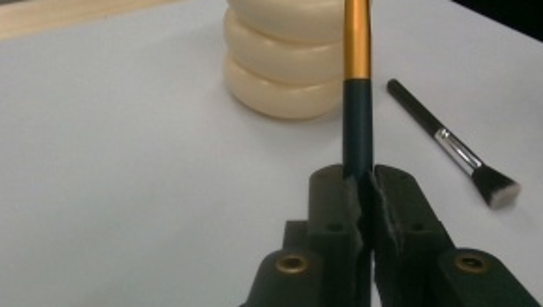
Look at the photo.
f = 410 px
Of the slim brush at x=354, y=62 and the spot at pixel x=126, y=225, nearest the camera position is the slim brush at x=354, y=62.
Seen from the camera, the spot at pixel x=517, y=118 lies at a depth of 0.348 m.
Of the pair the spot at pixel x=487, y=85 and the spot at pixel x=216, y=206, the one farther out is the spot at pixel x=487, y=85.
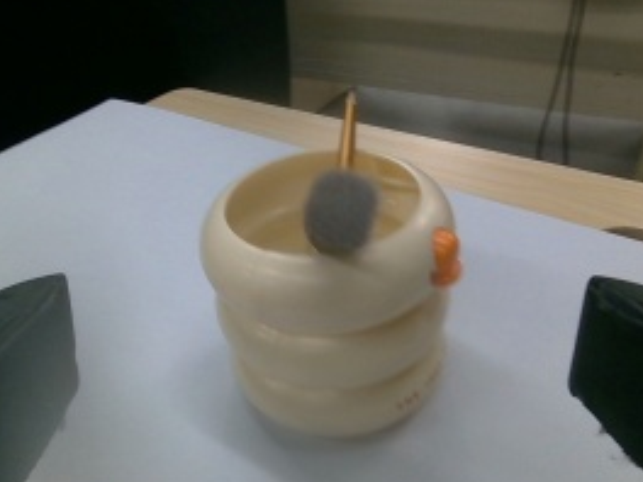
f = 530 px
Of the brush at x=342, y=213 and the orange-gold stick at x=349, y=127, nearest the camera position is the brush.
Seen from the camera, the spot at pixel x=502, y=115 lies at a depth of 1.905 m.
Of the pair the spot at pixel x=183, y=178 and the spot at pixel x=510, y=307, the one farther out is the spot at pixel x=183, y=178.
